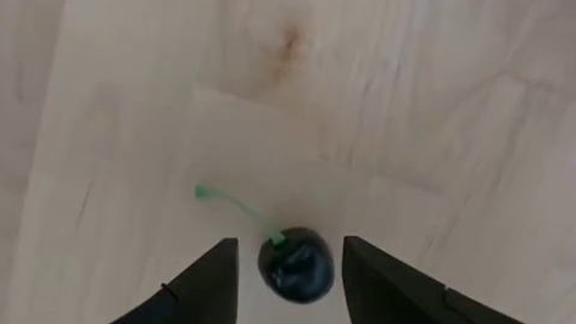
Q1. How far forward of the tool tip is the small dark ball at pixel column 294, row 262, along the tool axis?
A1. 9 mm

